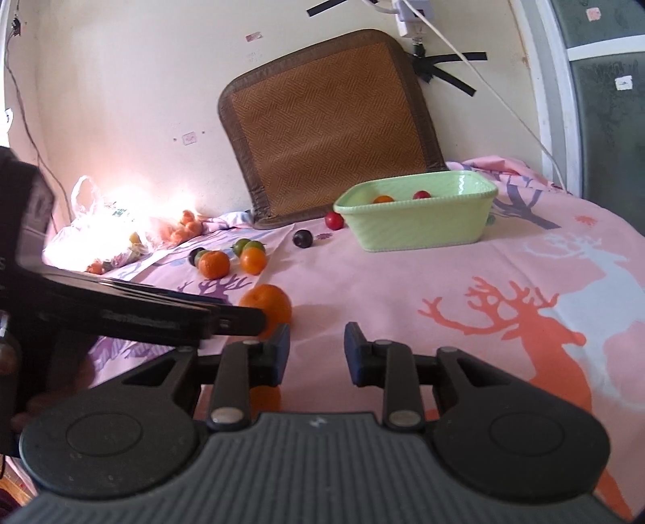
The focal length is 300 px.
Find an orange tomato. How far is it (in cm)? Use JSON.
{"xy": [213, 264], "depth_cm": 32.6}
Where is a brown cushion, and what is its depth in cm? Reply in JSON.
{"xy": [334, 115], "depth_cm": 50.4}
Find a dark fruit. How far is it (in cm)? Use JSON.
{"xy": [303, 239], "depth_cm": 36.0}
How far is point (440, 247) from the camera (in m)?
0.28
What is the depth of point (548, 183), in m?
0.42
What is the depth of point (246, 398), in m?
0.06
